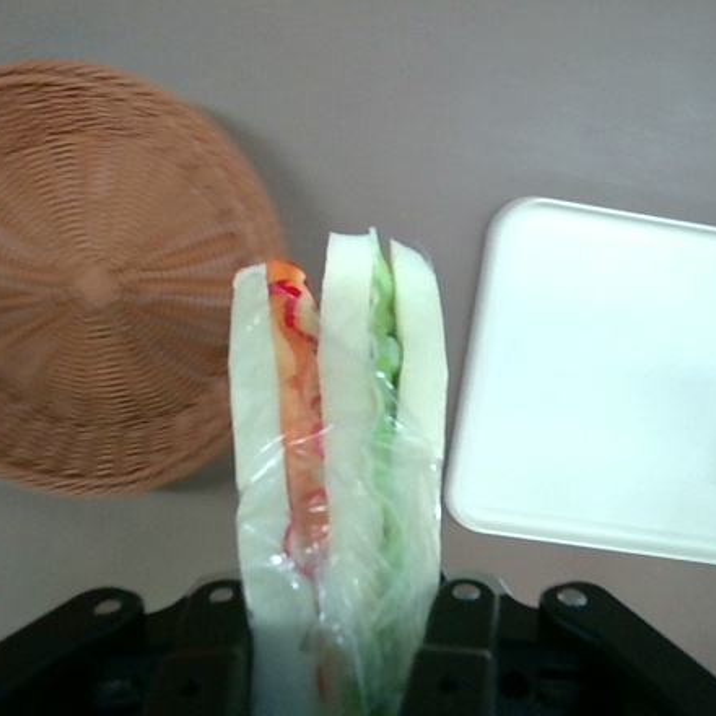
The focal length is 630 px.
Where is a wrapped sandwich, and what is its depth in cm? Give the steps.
Position in the image: (334, 472)
Opposite edges: (237, 479), (440, 470)
Size in the image = sqrt((440 - 237)**2 + (479 - 470)**2) = 203 px
Real size ~ 4.2 cm
Distance = focal length * real size / size in the image = 630 * 4.2 / 203 = 13.0 cm
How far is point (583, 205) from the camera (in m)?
0.467
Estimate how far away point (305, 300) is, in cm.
14.9
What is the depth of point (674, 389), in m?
0.494
